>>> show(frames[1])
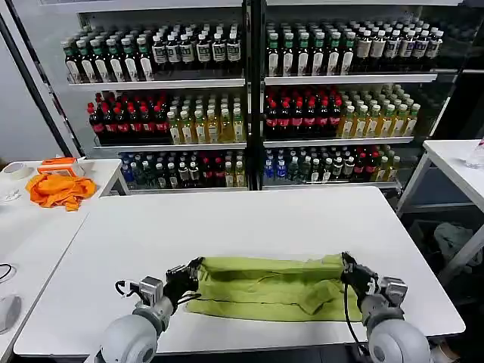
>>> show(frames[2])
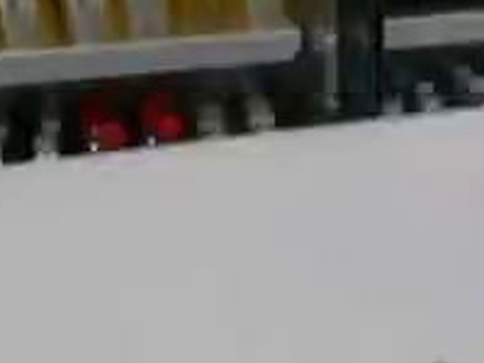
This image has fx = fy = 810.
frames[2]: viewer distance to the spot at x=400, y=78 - 131.3 centimeters.
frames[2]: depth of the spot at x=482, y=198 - 46.7 centimeters.
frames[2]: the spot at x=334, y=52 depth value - 100.4 centimeters.
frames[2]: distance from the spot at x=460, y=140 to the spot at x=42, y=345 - 31.3 centimeters.
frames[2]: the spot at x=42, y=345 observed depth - 37.2 centimeters.
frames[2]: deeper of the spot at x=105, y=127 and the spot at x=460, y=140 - The spot at x=105, y=127.
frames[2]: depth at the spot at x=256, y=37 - 105.6 centimeters.
